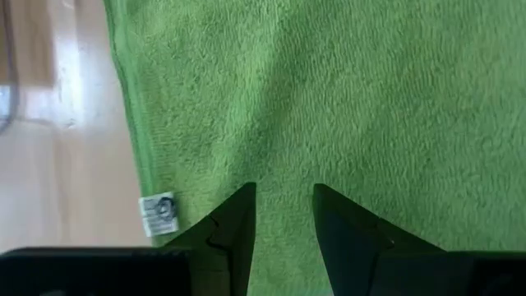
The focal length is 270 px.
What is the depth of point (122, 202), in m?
0.16
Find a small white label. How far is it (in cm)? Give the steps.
Position in the image: (156, 205)
Opposite edges: (155, 195), (163, 234)
Apparent span = √((163 − 155)² + (234 − 195)²) = 40 px
Physical span ≈ 2.2 cm
Depth = focal length × physical span / apparent span = 270 × 2.2 / 40 = 14.8 cm
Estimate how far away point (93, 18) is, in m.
0.16
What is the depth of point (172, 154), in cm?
14.8
